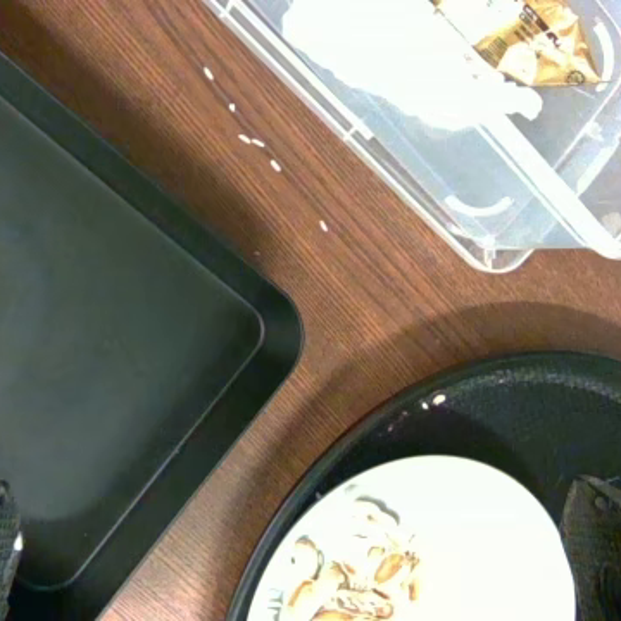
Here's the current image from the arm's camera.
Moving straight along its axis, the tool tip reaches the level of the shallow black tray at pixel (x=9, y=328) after 15.3 cm.
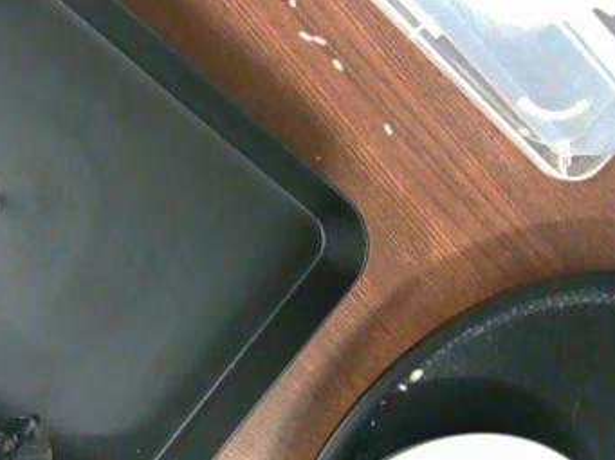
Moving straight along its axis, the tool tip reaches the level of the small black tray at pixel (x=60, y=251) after 15.4 cm.
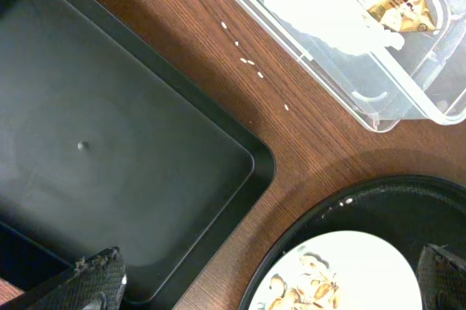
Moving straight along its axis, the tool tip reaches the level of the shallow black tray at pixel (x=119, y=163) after 15.3 cm.
